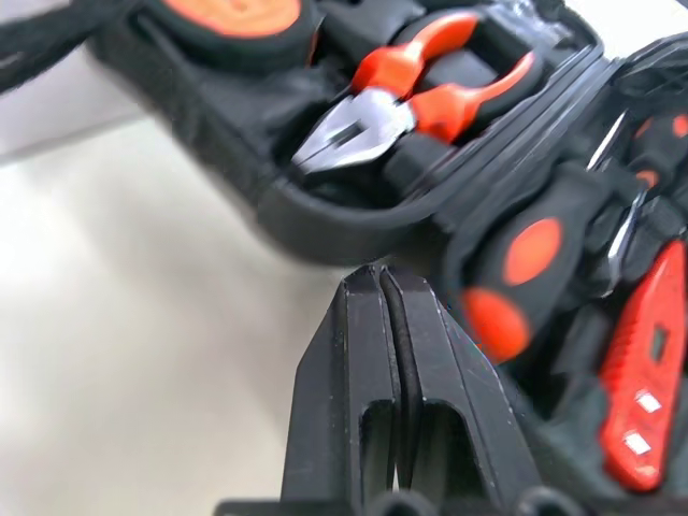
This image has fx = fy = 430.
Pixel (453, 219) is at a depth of 10 cm.
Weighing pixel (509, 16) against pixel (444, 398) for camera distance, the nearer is pixel (444, 398).
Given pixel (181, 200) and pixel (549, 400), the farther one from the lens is pixel (181, 200).
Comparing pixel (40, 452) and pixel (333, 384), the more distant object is pixel (40, 452).
